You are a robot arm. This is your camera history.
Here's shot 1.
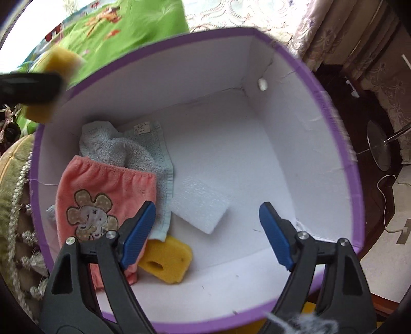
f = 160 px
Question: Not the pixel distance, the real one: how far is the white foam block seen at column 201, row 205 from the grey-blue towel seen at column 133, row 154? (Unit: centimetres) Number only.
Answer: 11.0

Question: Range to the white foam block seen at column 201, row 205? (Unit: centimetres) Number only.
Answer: 17.8

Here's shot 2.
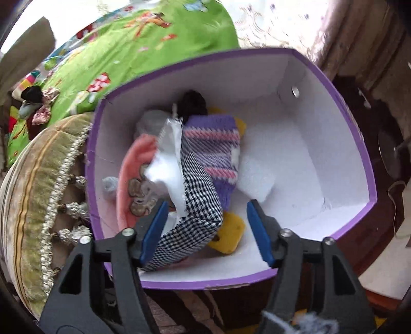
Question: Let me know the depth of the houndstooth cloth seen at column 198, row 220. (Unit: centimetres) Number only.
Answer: 12.4

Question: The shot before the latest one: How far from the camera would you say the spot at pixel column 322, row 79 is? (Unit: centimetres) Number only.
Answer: 88.3

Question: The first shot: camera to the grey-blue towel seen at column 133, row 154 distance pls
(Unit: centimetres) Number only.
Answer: 19.5

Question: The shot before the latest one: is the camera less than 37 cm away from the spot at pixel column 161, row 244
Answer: yes

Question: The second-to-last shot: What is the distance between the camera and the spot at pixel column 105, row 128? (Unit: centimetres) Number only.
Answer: 17.8

